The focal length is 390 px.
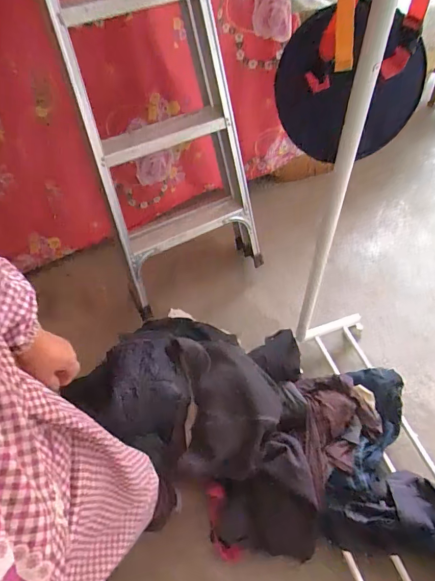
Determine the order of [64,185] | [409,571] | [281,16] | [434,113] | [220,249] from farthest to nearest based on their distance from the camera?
[434,113], [220,249], [64,185], [281,16], [409,571]

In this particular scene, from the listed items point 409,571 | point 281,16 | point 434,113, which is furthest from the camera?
point 434,113

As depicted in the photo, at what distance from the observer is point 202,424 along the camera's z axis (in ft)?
3.575

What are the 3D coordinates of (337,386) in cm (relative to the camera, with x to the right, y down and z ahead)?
(34.0, 27.1, 110.9)

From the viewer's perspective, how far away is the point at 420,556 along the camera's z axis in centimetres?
95.3

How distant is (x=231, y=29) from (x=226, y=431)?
4.524 feet

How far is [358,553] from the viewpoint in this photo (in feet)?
3.243

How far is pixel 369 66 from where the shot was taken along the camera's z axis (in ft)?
1.930

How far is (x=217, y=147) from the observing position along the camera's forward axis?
152.0 centimetres

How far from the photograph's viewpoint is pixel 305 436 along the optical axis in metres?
1.075

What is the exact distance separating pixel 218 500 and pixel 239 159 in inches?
41.77

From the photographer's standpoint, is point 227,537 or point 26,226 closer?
point 227,537

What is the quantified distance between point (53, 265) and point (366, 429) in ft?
4.495

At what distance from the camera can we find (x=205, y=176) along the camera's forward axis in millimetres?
1674

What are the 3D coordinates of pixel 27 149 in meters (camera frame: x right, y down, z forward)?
(-0.688, -0.510, 1.404)

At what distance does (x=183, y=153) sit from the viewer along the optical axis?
1.550 meters

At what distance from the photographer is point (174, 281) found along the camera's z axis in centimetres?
191.9

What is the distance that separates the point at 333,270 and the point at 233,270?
0.456 m

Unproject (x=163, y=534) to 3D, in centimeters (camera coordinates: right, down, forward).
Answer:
(-14.4, 65.2, 106.1)

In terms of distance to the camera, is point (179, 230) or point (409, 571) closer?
point (409, 571)

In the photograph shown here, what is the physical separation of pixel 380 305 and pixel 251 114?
102.1 centimetres

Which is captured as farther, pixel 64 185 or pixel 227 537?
pixel 64 185

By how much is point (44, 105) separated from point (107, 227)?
525 mm
